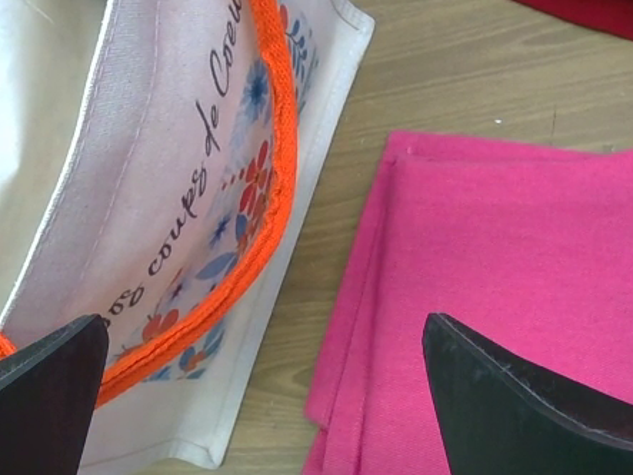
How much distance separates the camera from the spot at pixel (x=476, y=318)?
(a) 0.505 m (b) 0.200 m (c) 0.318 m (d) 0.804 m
(c) 0.318 m
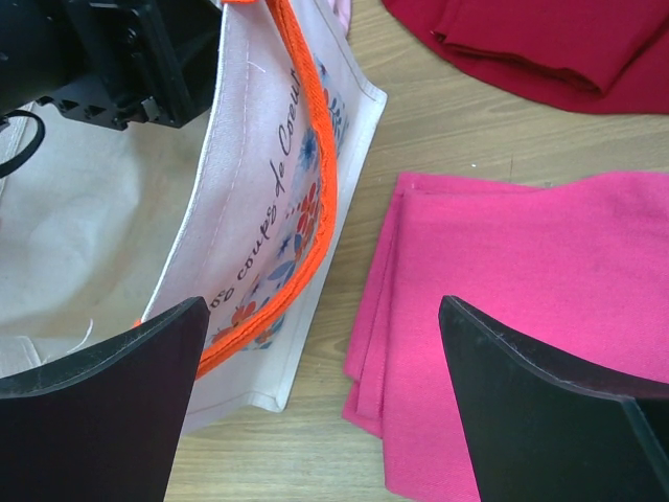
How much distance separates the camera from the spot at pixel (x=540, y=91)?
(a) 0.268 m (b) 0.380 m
(b) 0.380 m
